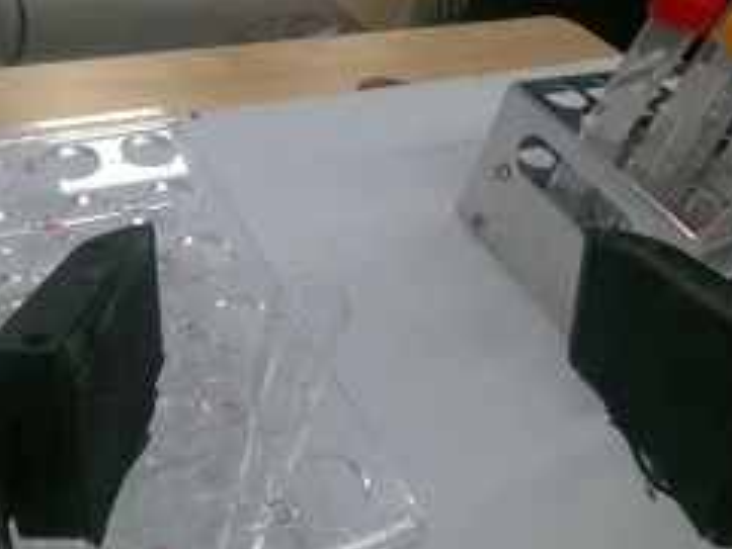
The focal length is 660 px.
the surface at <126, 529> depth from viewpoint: 12 centimetres
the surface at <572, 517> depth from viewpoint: 23 centimetres
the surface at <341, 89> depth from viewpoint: 43 centimetres
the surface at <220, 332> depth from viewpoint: 16 centimetres
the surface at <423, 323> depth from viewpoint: 28 centimetres
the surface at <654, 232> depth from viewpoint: 24 centimetres
